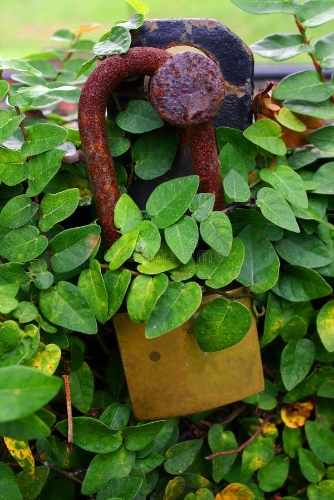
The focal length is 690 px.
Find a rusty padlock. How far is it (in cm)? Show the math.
Position in the image: (178, 349)
Edges: (142, 46), (190, 410)
Apparent span = √((190 - 142)² + (410 - 46)²) = 367 px
True span ≈ 13.5 cm
Distance = focal length × true span / apparent span = 690 × 13.5 / 367 = 25.4 cm
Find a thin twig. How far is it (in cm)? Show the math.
Position in the image: (68, 412)
Edges: (66, 375), (70, 452)
Apparent span = √((70 - 66)² + (452 - 375)²) = 77 px
True span ≈ 2.7 cm
Distance = focal length × true span / apparent span = 690 × 2.7 / 77 = 24.2 cm
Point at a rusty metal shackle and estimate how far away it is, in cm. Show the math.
Position in the image: (98, 125)
Edges: (99, 221), (185, 53)
Apparent span = √((185 - 99)² + (221 - 53)²) = 189 px
True span ≈ 6.8 cm
Distance = focal length × true span / apparent span = 690 × 6.8 / 189 = 24.8 cm
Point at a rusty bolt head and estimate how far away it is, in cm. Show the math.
Position in the image: (187, 89)
Edges: (160, 115), (215, 64)
Apparent span = √((215 - 160)² + (115 - 64)²) = 75 px
True span ≈ 2.6 cm
Distance = focal length × true span / apparent span = 690 × 2.6 / 75 = 23.9 cm
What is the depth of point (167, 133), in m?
0.266
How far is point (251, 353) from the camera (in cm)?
26.6
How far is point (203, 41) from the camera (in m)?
0.267
